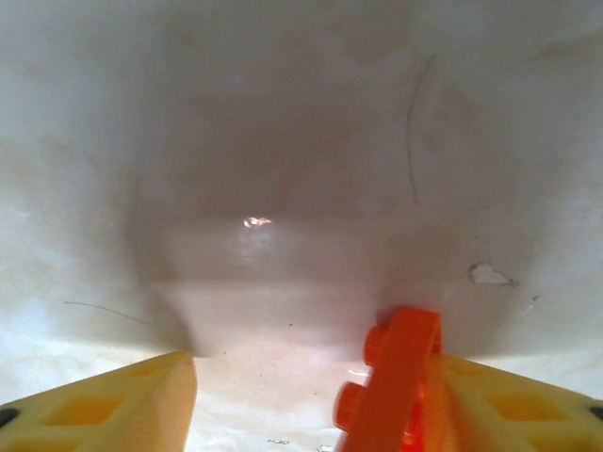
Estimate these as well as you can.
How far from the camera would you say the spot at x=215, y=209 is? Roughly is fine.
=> Approximately 7 centimetres.
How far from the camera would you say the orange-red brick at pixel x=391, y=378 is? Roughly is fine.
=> Approximately 7 centimetres.
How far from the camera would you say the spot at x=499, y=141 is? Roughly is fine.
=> Approximately 6 centimetres.
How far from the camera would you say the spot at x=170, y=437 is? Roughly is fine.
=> Approximately 8 centimetres.
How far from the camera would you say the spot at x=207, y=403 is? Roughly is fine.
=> Approximately 11 centimetres.
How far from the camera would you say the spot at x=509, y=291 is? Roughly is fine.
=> Approximately 8 centimetres.
